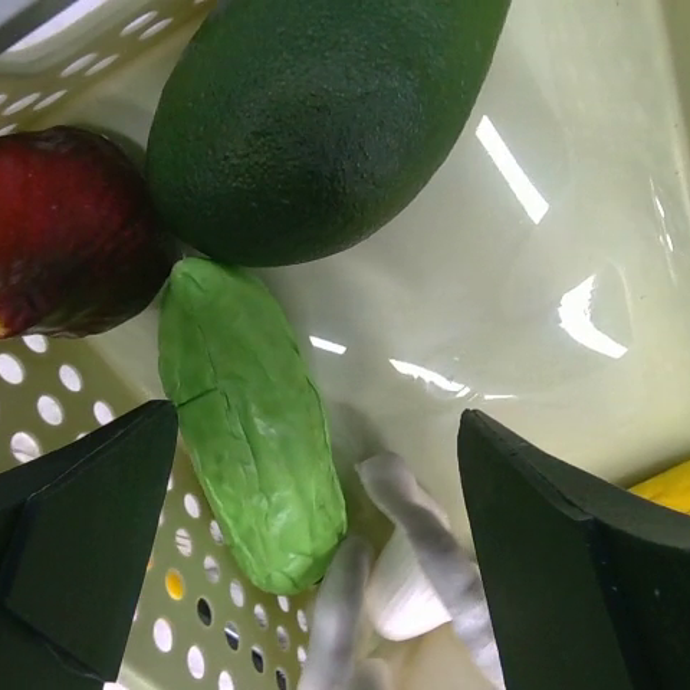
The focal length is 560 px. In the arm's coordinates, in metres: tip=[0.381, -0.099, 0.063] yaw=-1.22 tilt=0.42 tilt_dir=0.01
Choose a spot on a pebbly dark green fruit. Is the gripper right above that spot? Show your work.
Pebbly dark green fruit: at (318, 115)
Where the gripper would land: (309, 407)
Error right in the image ≈ 0.002 m
Error up in the image ≈ 0.076 m
Image right, in the arm's axes = (cos(yaw), sin(yaw)) = (cos(-1.22), sin(-1.22)) = (0.344, -0.939)
Image up, in the arm's axes = (-sin(yaw), cos(yaw)) = (0.939, 0.344)
Move = error right × image right + error up × image up = 0.002 × (0.344, -0.939) + 0.076 × (0.939, 0.344) = (0.072, 0.024) m
New position = tip + move = (0.381, -0.099) + (0.072, 0.024) = (0.453, -0.075) m
Distance to move = √(0.072² + 0.024²) = 0.076 m
Lined up (within 0.02 m)? 0.076 ≥ 0.02, so no
